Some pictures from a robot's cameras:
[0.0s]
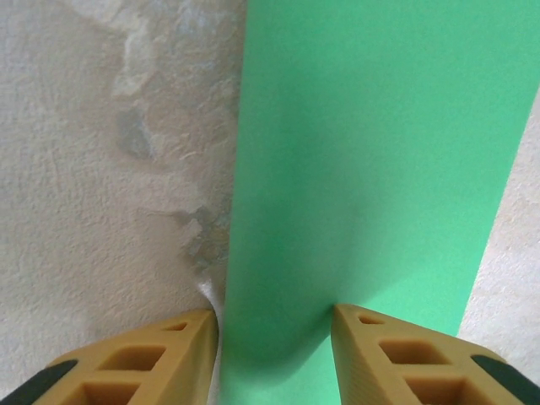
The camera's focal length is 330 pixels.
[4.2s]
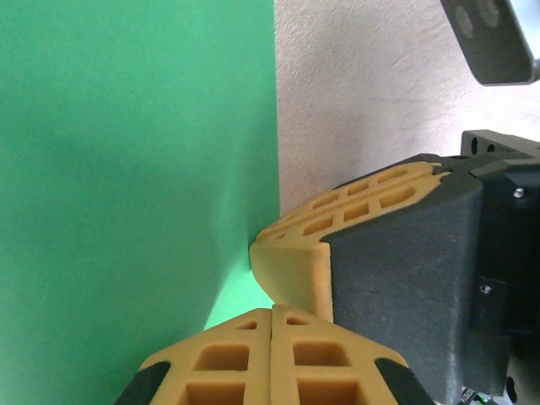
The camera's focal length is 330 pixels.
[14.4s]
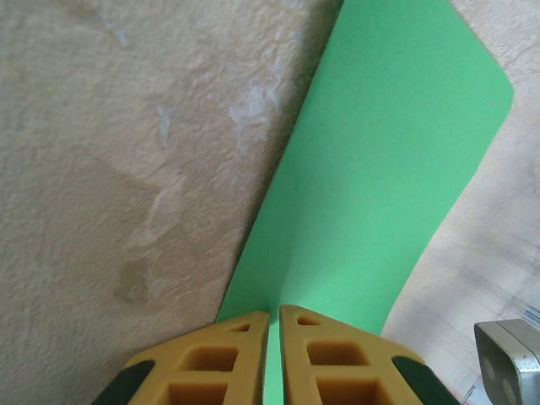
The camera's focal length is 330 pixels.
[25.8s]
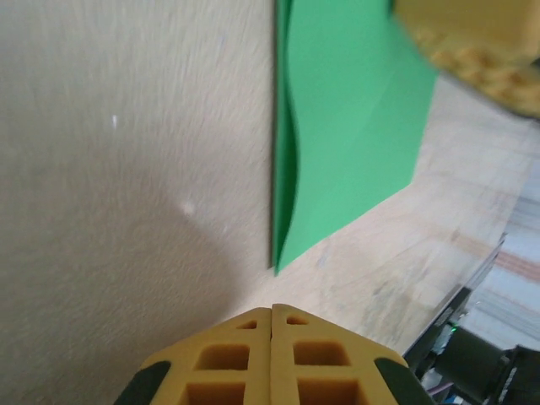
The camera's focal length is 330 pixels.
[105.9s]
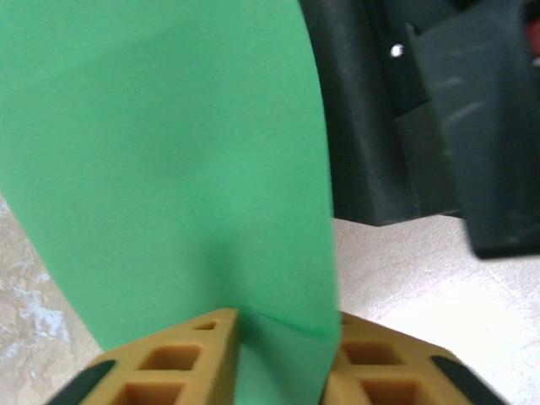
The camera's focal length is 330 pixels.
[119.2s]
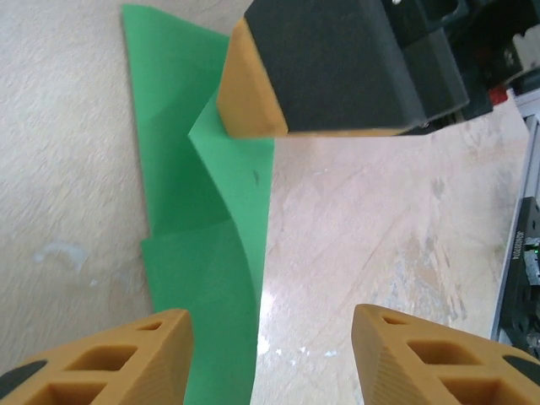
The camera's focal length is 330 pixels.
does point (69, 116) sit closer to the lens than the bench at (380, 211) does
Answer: yes
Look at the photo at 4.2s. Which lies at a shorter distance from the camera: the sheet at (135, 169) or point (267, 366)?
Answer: point (267, 366)
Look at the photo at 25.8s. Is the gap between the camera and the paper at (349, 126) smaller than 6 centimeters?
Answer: no
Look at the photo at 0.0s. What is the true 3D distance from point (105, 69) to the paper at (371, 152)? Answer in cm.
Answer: 6.3
